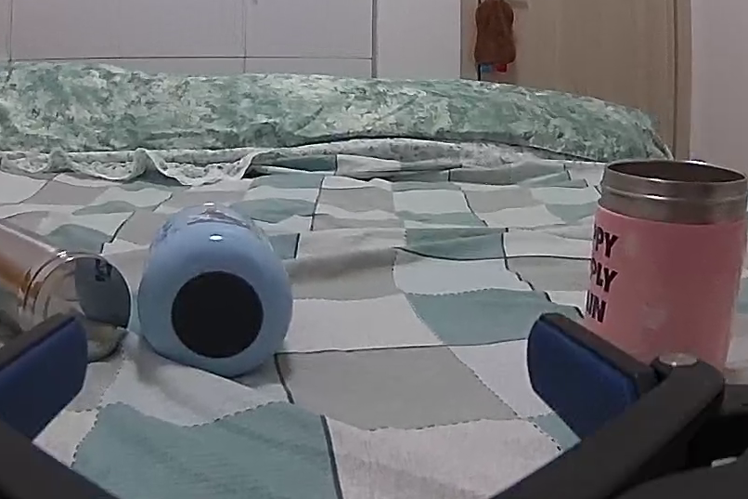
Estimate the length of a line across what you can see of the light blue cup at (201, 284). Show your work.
Real span ≈ 8.0 cm
Edge pixels: (145, 267), (290, 313)
Span in pixels = √((290 − 145)² + (313 − 267)²) = 152 px
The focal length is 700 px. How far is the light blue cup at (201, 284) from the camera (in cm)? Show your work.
Distance from the camera = focal length × real span ÷ span in pixels = 700 × 8.0 ÷ 152 = 36.8 cm
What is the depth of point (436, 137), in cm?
116.8
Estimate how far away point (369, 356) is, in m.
0.388
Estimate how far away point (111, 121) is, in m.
1.264
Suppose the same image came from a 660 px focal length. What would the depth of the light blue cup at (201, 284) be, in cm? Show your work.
Distance from the camera = focal length × real span ÷ span in pixels = 660 × 8.0 ÷ 152 = 34.7 cm
